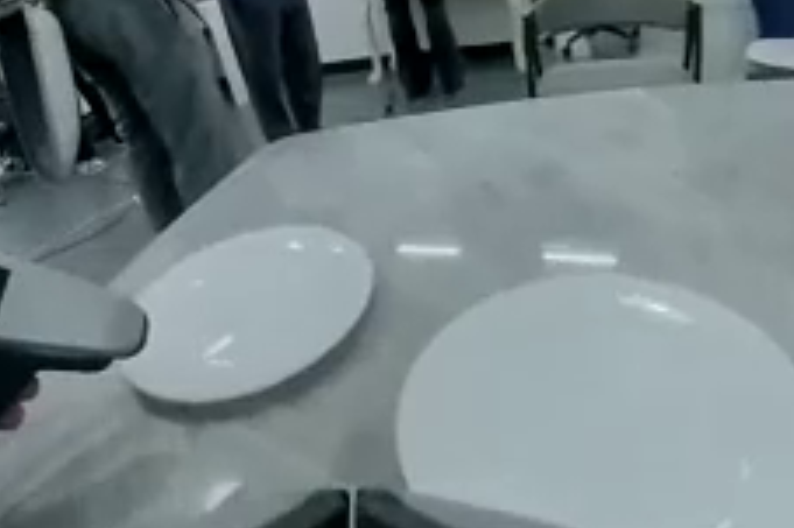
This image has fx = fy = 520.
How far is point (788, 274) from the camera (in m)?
0.224
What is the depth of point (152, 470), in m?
0.215
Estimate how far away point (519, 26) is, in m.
2.871
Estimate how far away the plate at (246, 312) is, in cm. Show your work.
Physical span: about 15.0 cm
Edge pixels: (127, 374), (365, 255)
Span in pixels = sqrt((365 - 127)^2 + (374 - 255)^2) = 266 px
Distance from the camera = focal length * physical span / span in pixels = 520 * 15.0 / 266 = 29.3 cm
